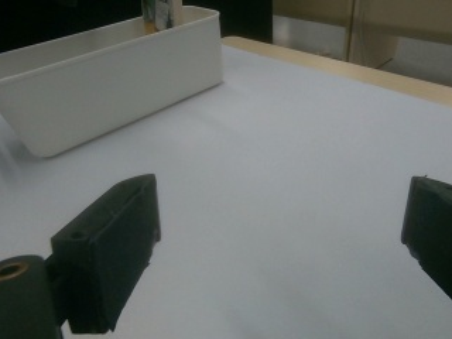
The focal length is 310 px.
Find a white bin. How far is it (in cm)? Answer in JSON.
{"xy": [75, 85], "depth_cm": 31.8}
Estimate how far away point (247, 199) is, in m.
0.27
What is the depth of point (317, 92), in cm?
40.6
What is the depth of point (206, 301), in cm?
19.8
